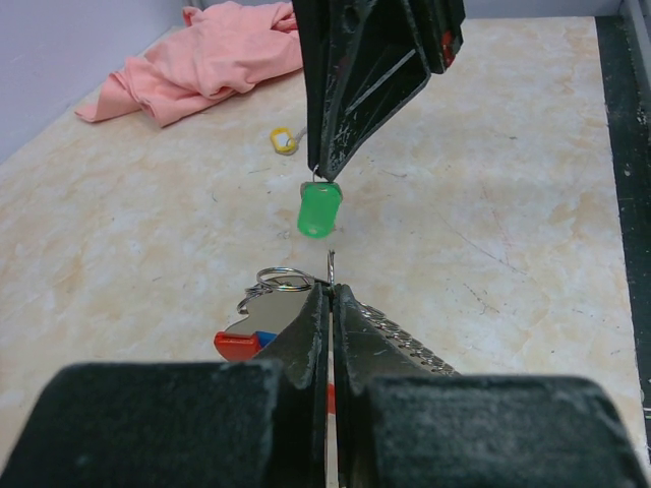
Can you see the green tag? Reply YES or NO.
YES
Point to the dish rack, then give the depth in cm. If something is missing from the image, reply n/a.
n/a
